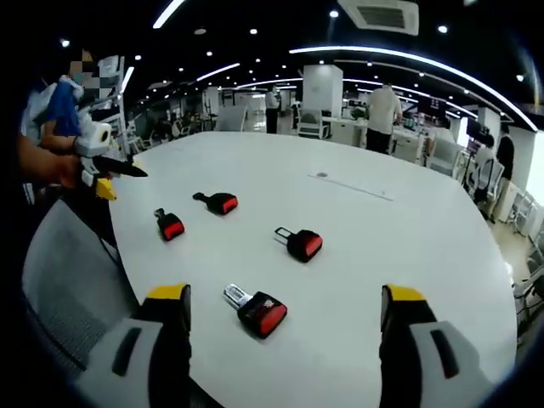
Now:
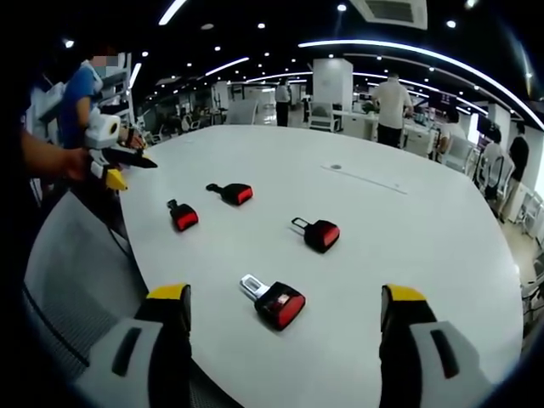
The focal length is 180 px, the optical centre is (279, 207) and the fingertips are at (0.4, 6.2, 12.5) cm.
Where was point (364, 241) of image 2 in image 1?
[348, 249]
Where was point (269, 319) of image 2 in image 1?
[251, 327]
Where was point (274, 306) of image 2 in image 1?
[256, 314]
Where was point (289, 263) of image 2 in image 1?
[272, 273]
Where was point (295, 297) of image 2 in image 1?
[276, 306]
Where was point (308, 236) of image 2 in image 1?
[290, 246]
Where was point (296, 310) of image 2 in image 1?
[278, 319]
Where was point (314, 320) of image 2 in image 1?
[296, 329]
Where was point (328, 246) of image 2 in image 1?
[310, 255]
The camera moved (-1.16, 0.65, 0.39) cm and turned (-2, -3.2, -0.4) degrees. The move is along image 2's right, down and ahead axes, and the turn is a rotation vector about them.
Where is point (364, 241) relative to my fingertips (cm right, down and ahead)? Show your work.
In image 1: (348, 249)
Lens distortion: small
Without the rotation = (348, 249) rotated by (2, 3.2, 0.4) degrees = (359, 244)
Disparity in x = 359 - 364 = -5 px, too small to triangulate
Depth ≈ 29.4 cm
Right of the camera ≈ 15.3 cm
Down from the camera ≈ 6.2 cm
From the fingertips = (right, down, depth) - fingertips = (15.3, 6.2, 29.4) - (0.4, 6.2, 12.5) = (14.9, 0.0, 16.9) cm
Between the fingers? no
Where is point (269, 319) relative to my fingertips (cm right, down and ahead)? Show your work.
In image 1: (251, 327)
Lens distortion: too large to triangulate
Depth ≈ 17.6 cm
Right of the camera ≈ -1.2 cm
Down from the camera ≈ 12.8 cm
From the fingertips = (right, down, depth) - fingertips = (-1.2, 12.8, 17.6) - (0.4, 6.2, 12.5) = (-1.6, 6.6, 5.1) cm
Between the fingers? no
